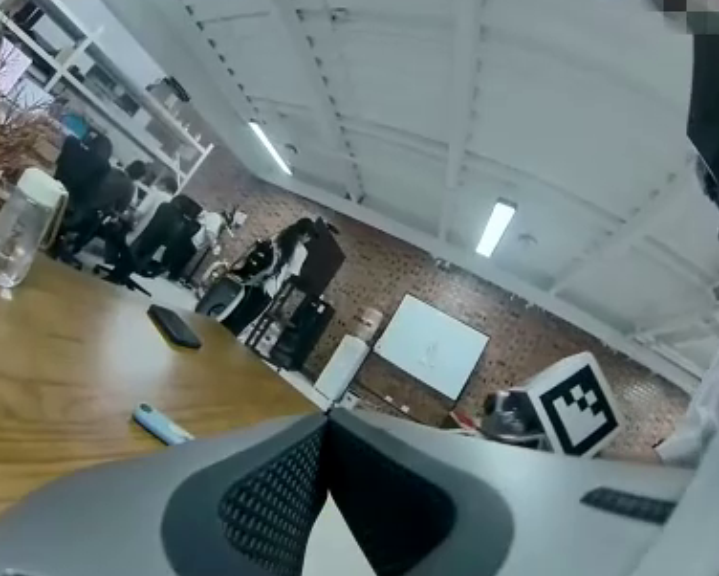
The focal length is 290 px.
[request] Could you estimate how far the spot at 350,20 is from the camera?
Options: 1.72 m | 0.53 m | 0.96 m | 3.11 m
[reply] 1.72 m
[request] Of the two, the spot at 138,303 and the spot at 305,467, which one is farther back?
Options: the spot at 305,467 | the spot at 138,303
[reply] the spot at 138,303
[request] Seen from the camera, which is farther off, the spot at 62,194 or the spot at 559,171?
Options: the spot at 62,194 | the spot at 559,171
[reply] the spot at 559,171
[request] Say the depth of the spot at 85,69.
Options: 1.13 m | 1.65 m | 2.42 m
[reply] 1.65 m
